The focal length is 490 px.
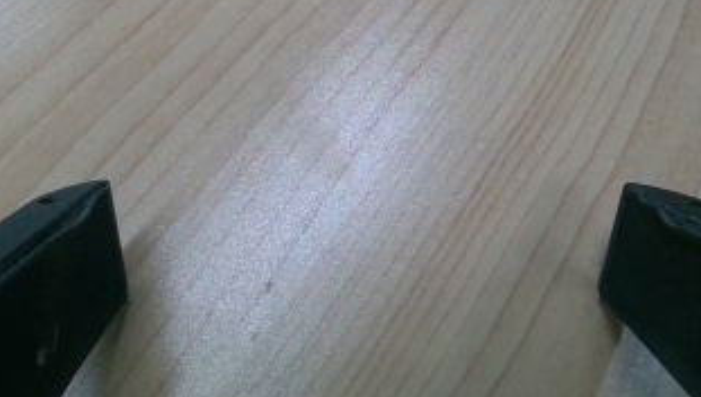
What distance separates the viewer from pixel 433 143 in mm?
111

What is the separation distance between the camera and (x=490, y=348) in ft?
0.308

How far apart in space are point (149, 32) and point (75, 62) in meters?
0.019

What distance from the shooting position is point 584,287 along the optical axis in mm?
100

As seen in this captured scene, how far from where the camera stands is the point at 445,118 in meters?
0.114

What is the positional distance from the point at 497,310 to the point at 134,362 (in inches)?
2.77

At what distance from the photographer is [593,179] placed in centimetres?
10.9

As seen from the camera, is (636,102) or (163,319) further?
(636,102)

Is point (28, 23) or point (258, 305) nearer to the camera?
point (258, 305)

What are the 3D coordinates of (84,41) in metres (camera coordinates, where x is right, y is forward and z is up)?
(-0.065, 0.118, 0.038)

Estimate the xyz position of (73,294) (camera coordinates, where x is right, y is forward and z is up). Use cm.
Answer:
(-4.0, 6.9, -1.4)

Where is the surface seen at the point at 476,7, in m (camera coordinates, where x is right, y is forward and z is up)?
(0.032, 0.128, 0.049)

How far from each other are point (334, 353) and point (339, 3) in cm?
8.6

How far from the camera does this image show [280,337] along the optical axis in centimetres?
9.3

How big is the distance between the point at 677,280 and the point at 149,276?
9.1 centimetres

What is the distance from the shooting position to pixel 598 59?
12.3 cm

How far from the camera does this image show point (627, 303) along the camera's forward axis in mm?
84

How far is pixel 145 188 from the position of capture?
10.3 centimetres

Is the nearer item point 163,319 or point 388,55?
point 163,319

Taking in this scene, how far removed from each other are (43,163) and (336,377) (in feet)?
0.255

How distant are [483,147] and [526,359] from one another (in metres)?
0.046
